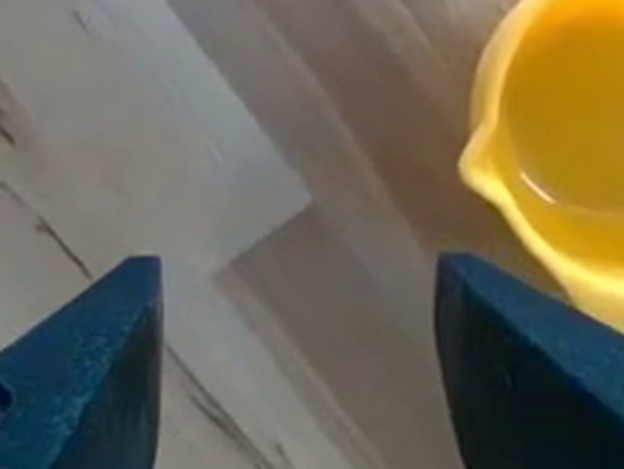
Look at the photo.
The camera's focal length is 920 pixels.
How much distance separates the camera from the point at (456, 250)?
I'd say 0.229 metres.
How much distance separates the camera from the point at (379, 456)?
I'd say 0.240 metres.
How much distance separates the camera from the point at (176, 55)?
I'd say 0.216 metres.
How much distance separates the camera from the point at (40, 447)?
I'd say 0.062 metres.
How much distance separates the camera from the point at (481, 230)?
I'd say 0.228 metres.
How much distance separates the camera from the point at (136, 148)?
I'd say 0.221 metres.
